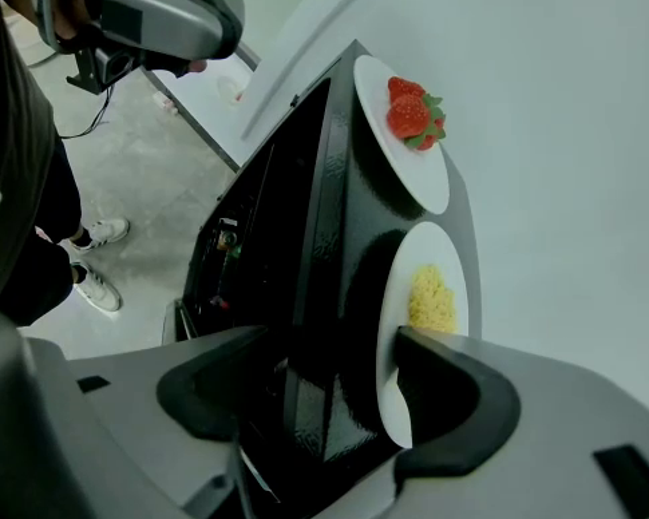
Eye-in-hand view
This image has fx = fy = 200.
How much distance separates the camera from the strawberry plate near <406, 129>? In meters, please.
0.12 m

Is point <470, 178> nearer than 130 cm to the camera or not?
Yep

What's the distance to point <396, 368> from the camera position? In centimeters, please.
10 cm

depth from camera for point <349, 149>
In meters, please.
0.11 m

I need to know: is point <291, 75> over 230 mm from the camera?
Yep

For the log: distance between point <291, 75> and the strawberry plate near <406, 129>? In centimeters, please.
68 cm

